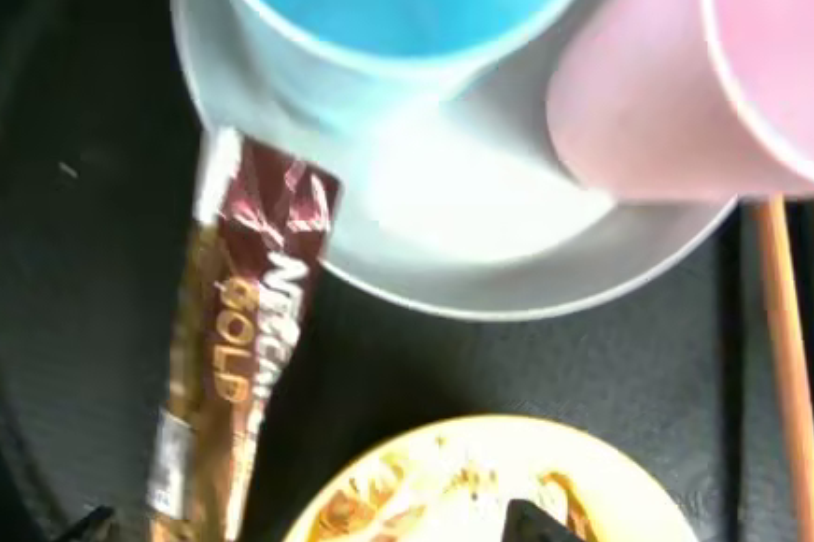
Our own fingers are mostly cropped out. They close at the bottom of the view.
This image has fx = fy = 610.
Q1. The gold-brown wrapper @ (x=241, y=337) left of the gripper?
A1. Yep.

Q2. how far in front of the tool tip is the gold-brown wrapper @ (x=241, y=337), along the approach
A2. 65 mm.

